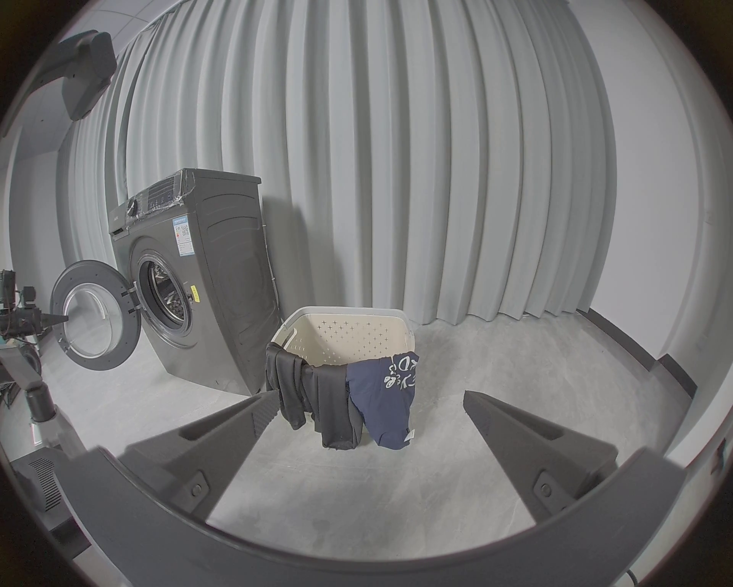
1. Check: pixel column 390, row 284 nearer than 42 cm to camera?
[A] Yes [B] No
[B] No
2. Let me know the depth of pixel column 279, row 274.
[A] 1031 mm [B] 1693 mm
[A] 1031 mm
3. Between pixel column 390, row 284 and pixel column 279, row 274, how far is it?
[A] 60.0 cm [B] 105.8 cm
[A] 60.0 cm
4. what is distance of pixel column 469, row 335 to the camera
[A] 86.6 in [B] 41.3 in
[B] 41.3 in
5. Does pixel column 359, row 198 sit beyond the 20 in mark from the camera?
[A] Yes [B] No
[A] Yes
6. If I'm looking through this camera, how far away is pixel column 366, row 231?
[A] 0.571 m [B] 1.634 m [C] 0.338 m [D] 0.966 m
[D] 0.966 m
